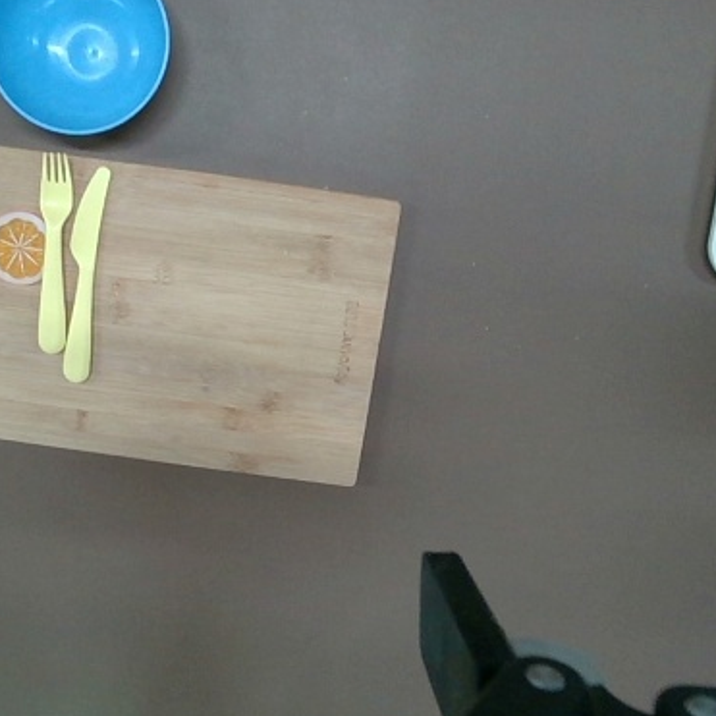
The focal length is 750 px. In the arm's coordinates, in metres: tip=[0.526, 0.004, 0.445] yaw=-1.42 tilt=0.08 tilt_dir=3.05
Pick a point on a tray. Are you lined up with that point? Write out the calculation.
Tray: pixel (240, 298)
Spot straight below the gripper: (247, 274)
Gap right in the picture ≈ -0.006 m
Gap up in the picture ≈ -0.019 m
Picture right, in the arm's axes = (cos(yaw), sin(yaw)) = (cos(-1.42), sin(-1.42)) = (0.150, -0.989)
Picture up, in the arm's axes = (-sin(yaw), cos(yaw)) = (0.989, 0.150)
Move = gap right · picture right + gap up · picture up = -0.006 · (0.150, -0.989) + (-0.019) · (0.989, 0.150) = (-0.020, 0.003) m
New position = tip + move = (0.526, 0.004) + (-0.020, 0.003) = (0.506, 0.007) m
Length of the move = √((-0.020)² + 0.003²) = 0.02022 m
Lined up (within 0.02 m)? 0.02022 ≥ 0.02, so no
